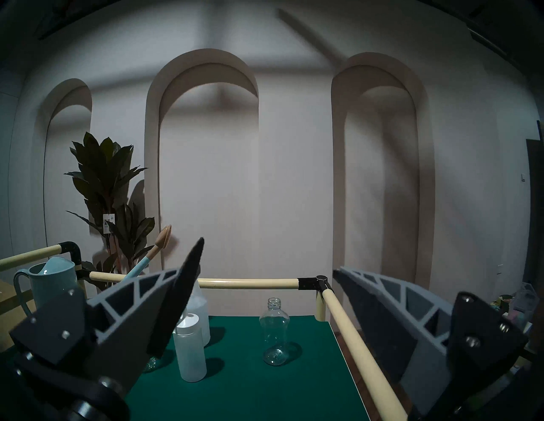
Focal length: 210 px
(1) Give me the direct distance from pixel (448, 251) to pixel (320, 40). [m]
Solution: 1.84 m
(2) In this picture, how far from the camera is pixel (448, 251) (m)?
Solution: 1.39 m
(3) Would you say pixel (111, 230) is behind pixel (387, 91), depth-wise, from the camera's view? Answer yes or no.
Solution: no
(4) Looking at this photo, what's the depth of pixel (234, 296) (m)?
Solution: 1.50 m
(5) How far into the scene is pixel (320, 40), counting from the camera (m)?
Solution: 1.33 m
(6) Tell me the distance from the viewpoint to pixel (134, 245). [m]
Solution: 1.33 m
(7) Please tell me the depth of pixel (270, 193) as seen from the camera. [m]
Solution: 1.39 m
